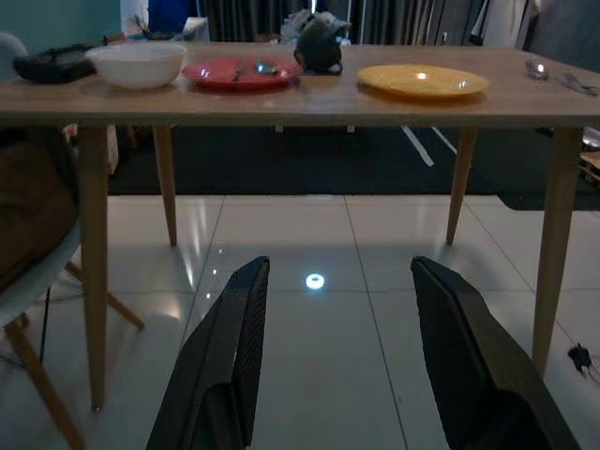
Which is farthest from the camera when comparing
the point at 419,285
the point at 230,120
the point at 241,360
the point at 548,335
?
the point at 548,335

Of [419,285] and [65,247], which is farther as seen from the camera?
[65,247]

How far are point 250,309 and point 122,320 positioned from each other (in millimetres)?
1235

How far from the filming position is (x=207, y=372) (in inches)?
2.70

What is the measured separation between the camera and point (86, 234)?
71.2 centimetres

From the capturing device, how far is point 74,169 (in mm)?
797

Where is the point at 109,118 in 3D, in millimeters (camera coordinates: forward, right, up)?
(536, -266, 140)

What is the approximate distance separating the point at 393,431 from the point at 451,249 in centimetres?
83.2

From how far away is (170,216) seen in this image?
53.12 inches

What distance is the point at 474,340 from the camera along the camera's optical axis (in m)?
0.076

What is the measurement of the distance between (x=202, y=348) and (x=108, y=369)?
1.125 m

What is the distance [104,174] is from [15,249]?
0.607ft

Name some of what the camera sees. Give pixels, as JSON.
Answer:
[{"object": "tiled floor", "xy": [309, 367]}]

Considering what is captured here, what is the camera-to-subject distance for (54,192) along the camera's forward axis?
0.736 m

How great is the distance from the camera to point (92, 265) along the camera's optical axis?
739 millimetres

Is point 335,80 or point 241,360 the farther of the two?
point 335,80

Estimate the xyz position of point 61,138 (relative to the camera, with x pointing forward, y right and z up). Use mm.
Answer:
(766, -475, 161)

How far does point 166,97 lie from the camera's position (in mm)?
598
